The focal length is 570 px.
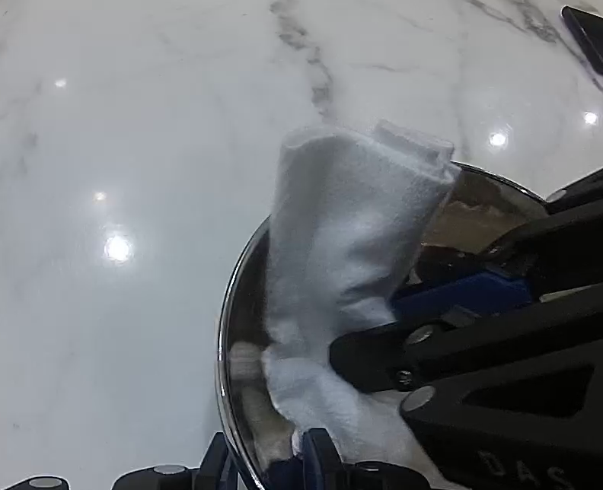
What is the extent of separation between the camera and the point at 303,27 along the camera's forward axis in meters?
0.32

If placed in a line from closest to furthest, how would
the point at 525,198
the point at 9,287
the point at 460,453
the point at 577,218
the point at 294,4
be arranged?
the point at 460,453, the point at 577,218, the point at 525,198, the point at 9,287, the point at 294,4

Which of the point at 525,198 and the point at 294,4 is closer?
the point at 525,198

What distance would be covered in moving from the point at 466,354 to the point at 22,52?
291 millimetres

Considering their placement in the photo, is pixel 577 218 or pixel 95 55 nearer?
pixel 577 218

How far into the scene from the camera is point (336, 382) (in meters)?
0.15

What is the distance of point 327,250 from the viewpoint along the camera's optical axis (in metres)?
0.14

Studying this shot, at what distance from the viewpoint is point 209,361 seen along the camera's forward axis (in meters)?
0.20

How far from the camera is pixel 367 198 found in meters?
0.14

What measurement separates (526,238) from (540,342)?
0.05 m

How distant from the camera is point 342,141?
135 millimetres

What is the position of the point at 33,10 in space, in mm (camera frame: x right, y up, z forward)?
(-165, 153, 309)

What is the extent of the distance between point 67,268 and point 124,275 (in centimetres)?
2.4

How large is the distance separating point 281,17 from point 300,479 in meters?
0.28

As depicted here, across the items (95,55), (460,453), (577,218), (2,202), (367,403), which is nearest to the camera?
(460,453)

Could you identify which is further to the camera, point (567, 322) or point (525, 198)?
point (525, 198)

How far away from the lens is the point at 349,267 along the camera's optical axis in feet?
0.46

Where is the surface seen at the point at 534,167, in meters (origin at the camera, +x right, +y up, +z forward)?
(0.126, 0.044, 0.289)

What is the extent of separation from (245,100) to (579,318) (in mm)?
223

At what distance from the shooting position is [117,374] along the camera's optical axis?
194mm

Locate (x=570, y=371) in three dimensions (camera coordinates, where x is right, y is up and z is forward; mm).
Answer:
(41, -18, 77)

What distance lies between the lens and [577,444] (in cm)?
6.2

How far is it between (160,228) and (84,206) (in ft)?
0.12
